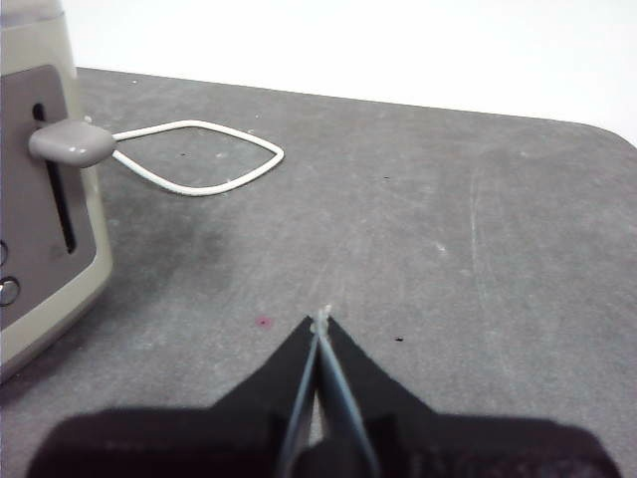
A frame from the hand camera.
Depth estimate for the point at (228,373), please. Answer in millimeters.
Around 255 millimeters
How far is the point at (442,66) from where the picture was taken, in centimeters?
Around 66.6 centimeters
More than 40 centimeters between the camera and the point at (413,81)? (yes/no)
Yes
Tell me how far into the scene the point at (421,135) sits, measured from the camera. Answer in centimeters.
Around 60.3 centimeters
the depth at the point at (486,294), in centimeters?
Around 33.8 centimeters
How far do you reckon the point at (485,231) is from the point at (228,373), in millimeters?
Around 269 millimeters
